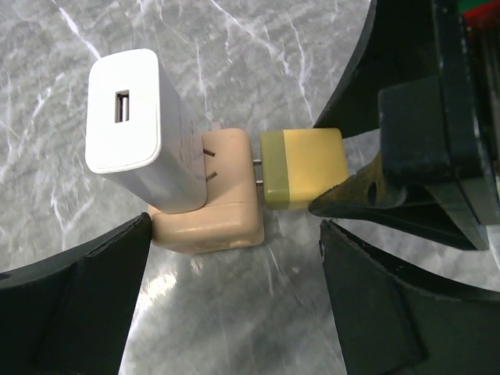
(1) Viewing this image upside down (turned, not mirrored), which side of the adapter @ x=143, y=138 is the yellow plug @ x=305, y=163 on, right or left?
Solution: left
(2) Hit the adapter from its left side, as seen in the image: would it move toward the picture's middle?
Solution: yes
